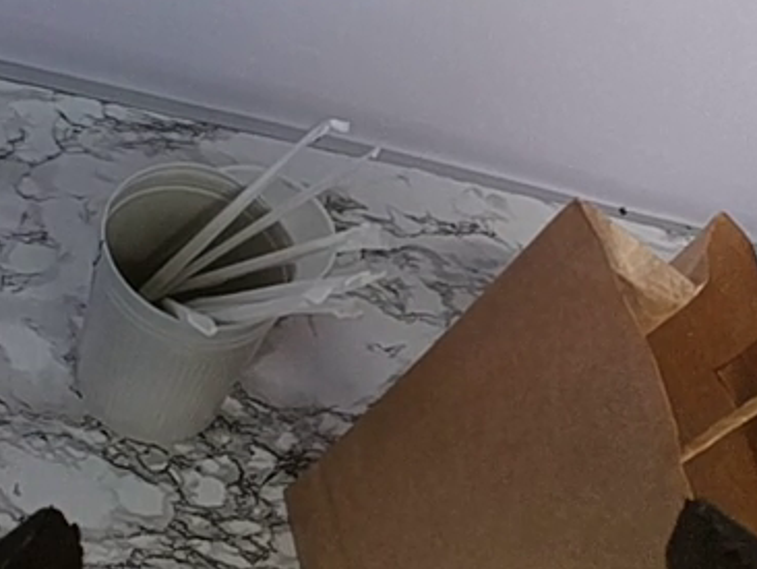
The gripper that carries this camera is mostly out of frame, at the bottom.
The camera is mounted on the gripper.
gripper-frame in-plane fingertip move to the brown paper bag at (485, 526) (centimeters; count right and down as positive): [4.4, 12.9]
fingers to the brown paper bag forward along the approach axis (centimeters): 10.4
